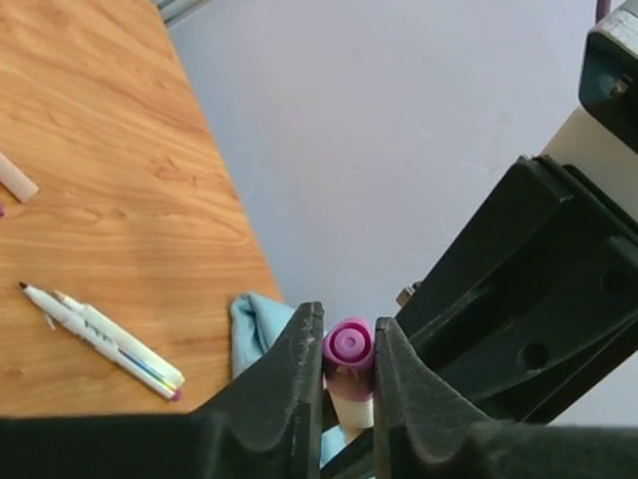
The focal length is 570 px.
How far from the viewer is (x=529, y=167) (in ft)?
0.601

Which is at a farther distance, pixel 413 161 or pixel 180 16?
pixel 180 16

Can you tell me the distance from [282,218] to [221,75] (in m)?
0.218

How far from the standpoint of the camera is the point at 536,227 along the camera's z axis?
0.587 feet

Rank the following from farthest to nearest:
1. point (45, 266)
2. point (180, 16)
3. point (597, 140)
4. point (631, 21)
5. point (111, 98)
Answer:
point (180, 16), point (111, 98), point (45, 266), point (597, 140), point (631, 21)

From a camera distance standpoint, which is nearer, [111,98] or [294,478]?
[294,478]

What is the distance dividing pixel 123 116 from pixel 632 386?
0.619 meters

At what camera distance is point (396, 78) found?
0.731m

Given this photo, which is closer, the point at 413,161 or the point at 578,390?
the point at 578,390

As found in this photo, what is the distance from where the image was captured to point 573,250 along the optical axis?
18.3 centimetres

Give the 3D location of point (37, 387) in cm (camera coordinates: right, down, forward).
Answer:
(-14.6, 7.7, 30.2)

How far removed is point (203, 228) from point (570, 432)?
0.563 metres

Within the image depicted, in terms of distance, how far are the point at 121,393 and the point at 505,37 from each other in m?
0.597

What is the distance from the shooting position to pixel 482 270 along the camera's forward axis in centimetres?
18.6

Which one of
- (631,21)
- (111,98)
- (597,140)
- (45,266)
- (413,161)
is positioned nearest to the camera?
(631,21)

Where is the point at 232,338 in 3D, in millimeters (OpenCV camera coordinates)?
(-78, 90, 521)

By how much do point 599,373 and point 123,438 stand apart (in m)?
0.197

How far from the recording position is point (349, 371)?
0.126 metres

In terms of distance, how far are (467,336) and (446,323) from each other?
0.017 meters

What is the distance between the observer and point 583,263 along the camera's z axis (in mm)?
169

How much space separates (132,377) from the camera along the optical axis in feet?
1.223

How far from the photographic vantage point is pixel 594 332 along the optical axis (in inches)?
6.51

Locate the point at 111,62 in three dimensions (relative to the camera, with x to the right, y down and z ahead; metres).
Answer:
(-0.200, -0.172, 0.567)
